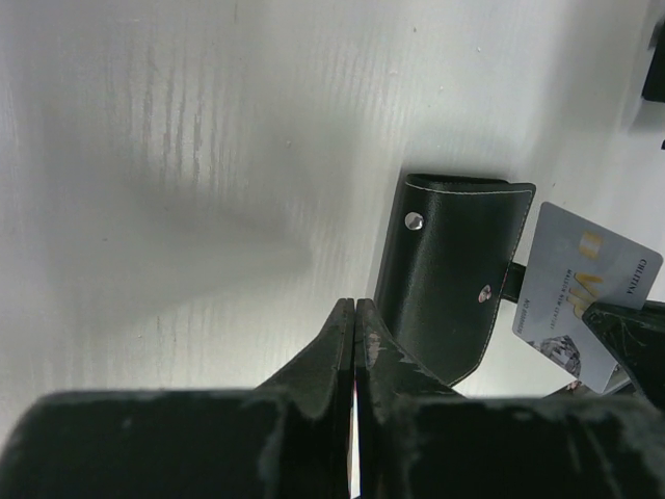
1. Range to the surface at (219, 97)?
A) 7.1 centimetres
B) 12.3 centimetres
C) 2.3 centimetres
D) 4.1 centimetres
B
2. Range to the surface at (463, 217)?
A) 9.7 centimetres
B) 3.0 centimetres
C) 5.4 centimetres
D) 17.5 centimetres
D
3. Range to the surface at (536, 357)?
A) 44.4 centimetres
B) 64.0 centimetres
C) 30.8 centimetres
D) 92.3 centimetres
C
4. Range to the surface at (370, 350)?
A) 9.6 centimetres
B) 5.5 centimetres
A
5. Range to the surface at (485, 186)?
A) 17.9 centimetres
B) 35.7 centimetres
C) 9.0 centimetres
A
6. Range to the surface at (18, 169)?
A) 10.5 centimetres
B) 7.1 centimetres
A
